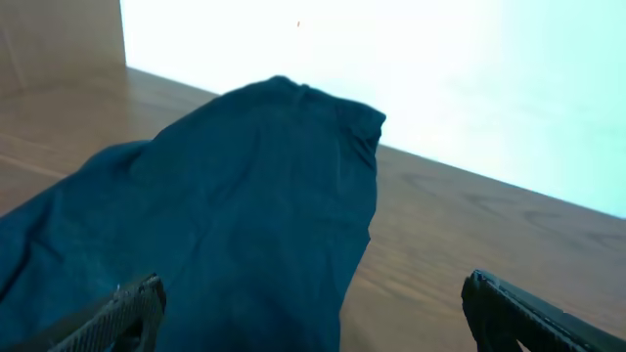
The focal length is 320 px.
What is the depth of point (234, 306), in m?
0.24
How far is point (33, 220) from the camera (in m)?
0.22
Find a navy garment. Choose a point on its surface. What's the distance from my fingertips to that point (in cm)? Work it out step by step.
Where the fingertips would meet: at (312, 288), depth ≈ 9.5 cm
Navy garment: at (227, 205), depth ≈ 29.7 cm
Ahead = object depth − fingertip depth = 29.7 − 9.5 = 20.2 cm
Right of the fingertips ≈ -8.1 cm
Down from the fingertips ≈ -0.6 cm
Distance = √(ahead² + right² + down²) = √(20.2² + (-8.1)² + (-0.6)²) = 21.8 cm
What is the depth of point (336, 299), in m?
0.28
